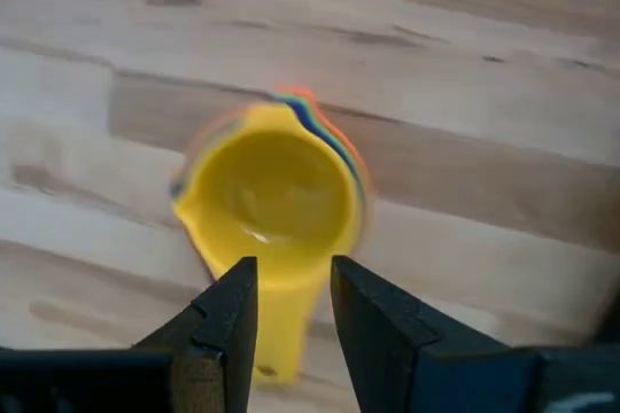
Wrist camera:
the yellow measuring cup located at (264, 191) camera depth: 8 inches.
